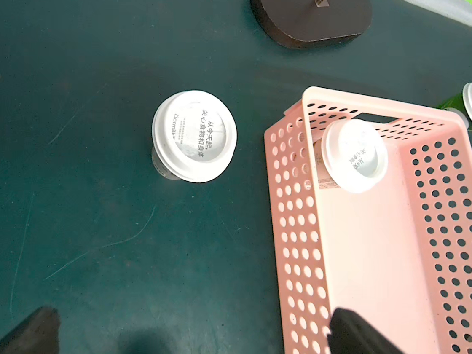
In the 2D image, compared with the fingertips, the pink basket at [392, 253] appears higher.
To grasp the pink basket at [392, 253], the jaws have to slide right.
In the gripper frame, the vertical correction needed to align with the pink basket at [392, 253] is 17.3 cm down.
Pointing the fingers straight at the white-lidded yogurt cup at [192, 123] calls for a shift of 0.2 cm left and 1.0 cm up.
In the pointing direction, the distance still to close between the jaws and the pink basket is 21.7 cm.
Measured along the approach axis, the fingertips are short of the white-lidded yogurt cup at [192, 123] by 16.5 cm.
